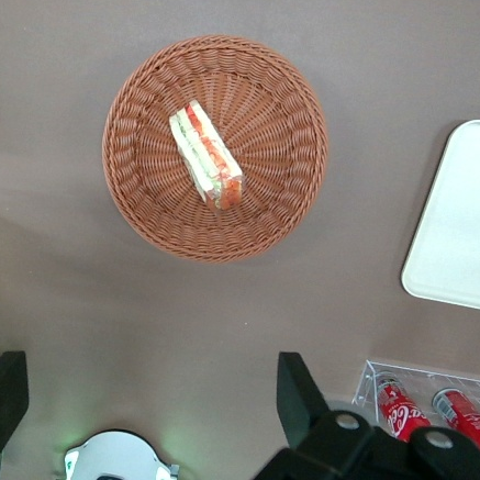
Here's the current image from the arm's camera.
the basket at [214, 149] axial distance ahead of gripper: 362 mm.
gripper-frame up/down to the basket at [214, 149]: Up: 80 mm.
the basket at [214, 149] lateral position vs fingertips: Right: 47 mm.
